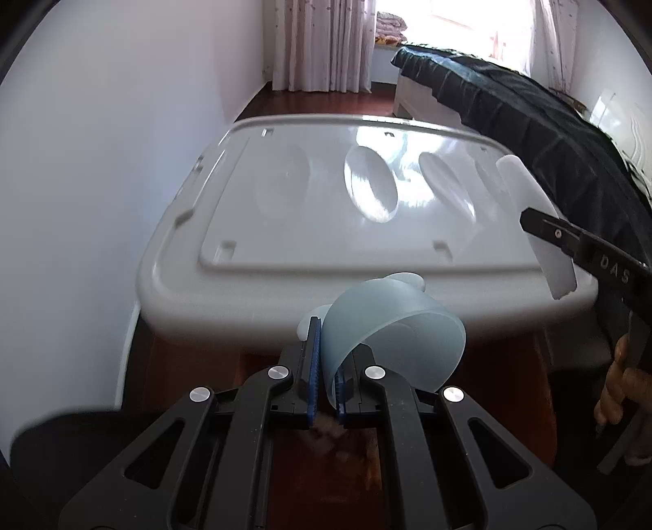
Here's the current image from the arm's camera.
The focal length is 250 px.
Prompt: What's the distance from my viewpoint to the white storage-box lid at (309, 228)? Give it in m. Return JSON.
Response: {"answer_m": 0.262}

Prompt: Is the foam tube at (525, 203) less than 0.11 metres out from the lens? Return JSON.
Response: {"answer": false}

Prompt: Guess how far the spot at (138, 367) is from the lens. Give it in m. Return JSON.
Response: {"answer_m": 0.418}

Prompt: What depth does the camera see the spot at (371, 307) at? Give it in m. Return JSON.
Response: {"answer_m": 0.100}

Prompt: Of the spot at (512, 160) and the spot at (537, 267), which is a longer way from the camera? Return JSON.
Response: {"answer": "spot at (537, 267)"}

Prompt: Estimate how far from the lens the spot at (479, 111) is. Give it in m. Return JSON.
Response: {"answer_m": 0.547}

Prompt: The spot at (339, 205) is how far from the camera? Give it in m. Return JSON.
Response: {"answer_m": 0.287}

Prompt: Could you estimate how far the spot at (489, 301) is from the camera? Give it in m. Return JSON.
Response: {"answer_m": 0.207}

